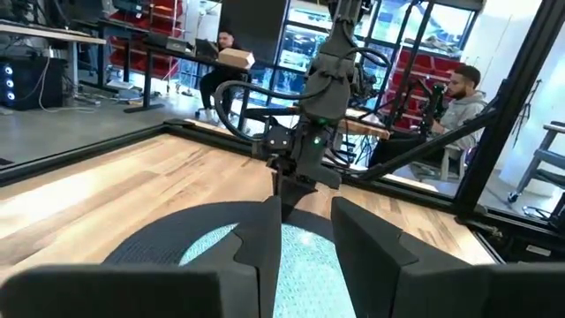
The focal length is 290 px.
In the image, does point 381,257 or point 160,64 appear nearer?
point 381,257

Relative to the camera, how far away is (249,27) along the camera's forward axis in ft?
11.75

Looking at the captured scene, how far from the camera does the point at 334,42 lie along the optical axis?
15.86 inches

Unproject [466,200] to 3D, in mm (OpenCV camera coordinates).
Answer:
(392, 82, 611)

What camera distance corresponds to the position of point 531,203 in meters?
2.90

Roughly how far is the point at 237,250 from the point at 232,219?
14.32 inches

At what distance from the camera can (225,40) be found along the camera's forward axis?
3.22 m

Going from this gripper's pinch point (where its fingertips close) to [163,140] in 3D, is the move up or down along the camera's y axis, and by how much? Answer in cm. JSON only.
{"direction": "up", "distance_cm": 6.8}

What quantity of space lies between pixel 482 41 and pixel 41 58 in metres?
4.87

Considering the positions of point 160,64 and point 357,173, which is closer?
point 357,173

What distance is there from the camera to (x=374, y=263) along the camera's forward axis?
70 mm

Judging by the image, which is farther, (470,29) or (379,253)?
(470,29)

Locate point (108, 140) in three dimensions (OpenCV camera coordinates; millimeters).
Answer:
(-350, -43, 564)

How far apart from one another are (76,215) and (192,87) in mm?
3964

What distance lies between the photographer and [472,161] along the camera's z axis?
601 millimetres

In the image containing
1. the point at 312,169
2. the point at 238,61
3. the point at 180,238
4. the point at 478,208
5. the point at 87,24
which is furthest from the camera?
the point at 87,24

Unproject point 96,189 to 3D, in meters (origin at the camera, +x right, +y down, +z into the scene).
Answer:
(-0.277, 0.041, 0.417)

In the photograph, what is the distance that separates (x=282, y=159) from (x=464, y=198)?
1.463ft

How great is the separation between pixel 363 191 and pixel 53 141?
269.8cm

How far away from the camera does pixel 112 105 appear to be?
142.26 inches

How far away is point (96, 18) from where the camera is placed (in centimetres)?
341.6

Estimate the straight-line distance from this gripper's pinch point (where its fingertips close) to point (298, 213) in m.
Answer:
0.35

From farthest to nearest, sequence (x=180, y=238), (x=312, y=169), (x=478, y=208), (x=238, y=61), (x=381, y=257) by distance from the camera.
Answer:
(x=238, y=61) → (x=478, y=208) → (x=312, y=169) → (x=180, y=238) → (x=381, y=257)

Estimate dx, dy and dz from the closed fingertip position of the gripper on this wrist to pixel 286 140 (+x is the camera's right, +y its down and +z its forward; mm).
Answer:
(-7, -49, 303)

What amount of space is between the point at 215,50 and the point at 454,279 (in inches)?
129.84

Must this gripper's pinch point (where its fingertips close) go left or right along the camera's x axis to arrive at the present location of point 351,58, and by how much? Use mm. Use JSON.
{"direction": "right", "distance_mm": 84}

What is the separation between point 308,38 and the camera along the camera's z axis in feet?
12.05
